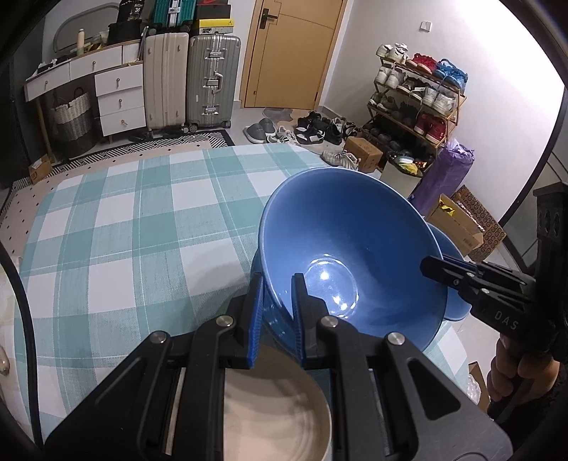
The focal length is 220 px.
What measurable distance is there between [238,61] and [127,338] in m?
1.96

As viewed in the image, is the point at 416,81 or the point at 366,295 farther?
the point at 416,81

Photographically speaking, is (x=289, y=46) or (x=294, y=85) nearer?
(x=289, y=46)

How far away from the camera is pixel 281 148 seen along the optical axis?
2.155ft

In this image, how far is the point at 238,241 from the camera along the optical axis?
385 mm

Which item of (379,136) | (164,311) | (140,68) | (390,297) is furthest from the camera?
(379,136)

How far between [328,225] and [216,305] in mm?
198

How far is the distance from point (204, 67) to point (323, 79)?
1897mm

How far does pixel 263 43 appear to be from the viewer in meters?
1.92

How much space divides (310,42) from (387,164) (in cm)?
204.6

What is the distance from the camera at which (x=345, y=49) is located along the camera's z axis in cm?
219.2

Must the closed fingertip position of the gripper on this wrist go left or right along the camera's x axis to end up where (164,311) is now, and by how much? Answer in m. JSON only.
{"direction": "left", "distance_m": 0.168}

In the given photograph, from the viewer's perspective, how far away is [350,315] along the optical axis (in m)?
0.21

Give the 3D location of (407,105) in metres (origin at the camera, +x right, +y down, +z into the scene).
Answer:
(1.188, -1.077, 1.521)

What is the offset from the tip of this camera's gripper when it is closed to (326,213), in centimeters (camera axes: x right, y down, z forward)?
(5.3, -4.4, 10.4)

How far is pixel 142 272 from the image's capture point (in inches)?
11.85

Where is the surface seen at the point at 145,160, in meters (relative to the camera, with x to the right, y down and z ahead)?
(-0.365, -0.170, 0.500)

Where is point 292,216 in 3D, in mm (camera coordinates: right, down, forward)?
(14, -5, 210)

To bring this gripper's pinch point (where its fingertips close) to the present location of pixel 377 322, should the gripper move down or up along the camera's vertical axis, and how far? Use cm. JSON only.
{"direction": "down", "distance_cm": 7.0}

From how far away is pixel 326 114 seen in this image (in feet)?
9.32

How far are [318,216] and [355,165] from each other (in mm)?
1555

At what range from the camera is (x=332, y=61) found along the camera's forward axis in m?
2.38

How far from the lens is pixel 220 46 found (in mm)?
1283

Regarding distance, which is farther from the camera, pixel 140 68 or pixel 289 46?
pixel 289 46

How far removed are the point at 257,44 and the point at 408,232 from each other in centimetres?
271.4

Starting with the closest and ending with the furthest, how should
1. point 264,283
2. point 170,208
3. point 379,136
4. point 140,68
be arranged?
point 264,283
point 170,208
point 140,68
point 379,136

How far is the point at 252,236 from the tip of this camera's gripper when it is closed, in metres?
0.27
